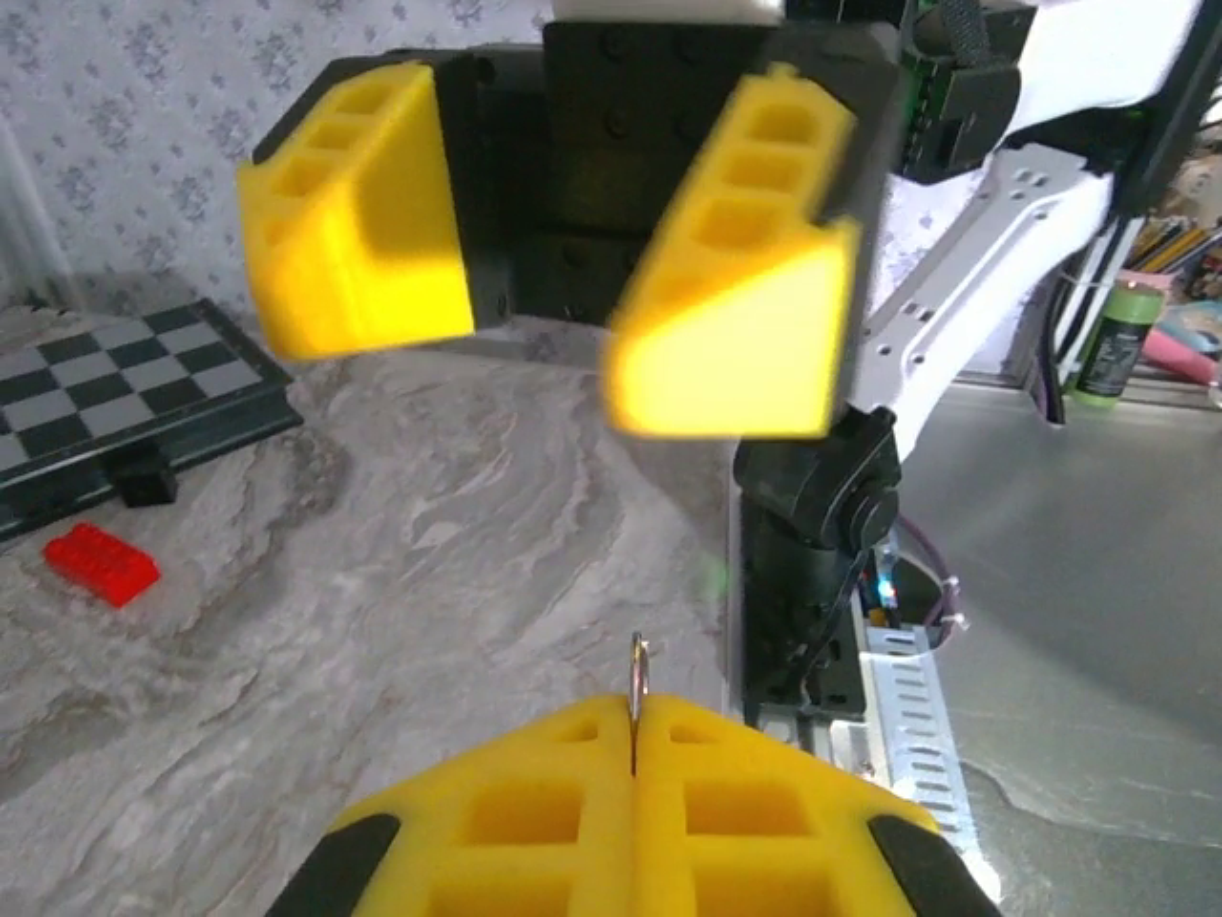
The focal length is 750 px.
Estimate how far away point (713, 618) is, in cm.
47.9
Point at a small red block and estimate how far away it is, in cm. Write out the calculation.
Position in the image: (90, 558)
Edges: (58, 539), (146, 589)
Span in the image = √((146 − 58)² + (589 − 539)²) = 101 px
Physical span ≈ 6.6 cm
Depth = focal length × physical span / span in the image = 750 × 6.6 / 101 = 49.0 cm
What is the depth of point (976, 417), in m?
0.677
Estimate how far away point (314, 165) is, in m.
0.132
